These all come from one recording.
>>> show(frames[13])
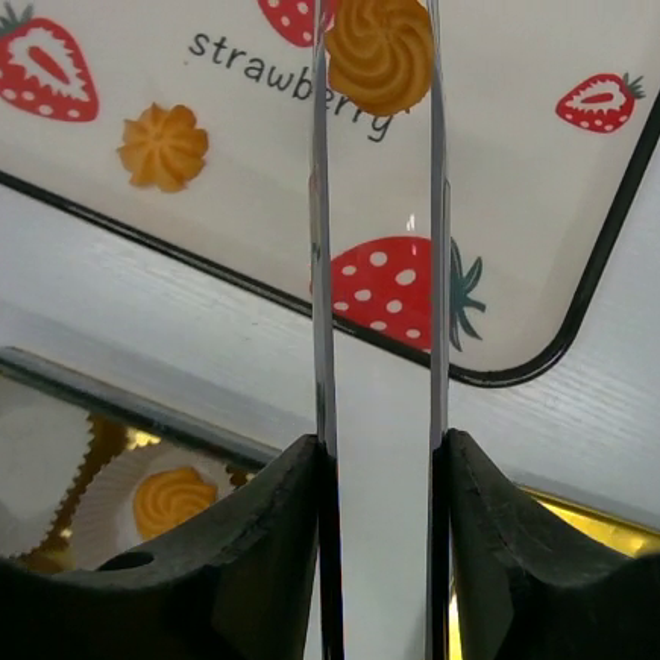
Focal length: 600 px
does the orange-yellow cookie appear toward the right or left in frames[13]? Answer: left
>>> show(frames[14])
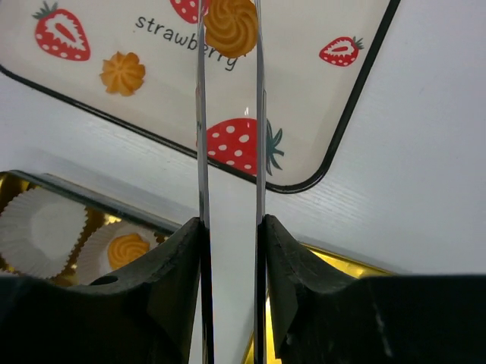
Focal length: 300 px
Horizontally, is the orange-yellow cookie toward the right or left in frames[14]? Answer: left
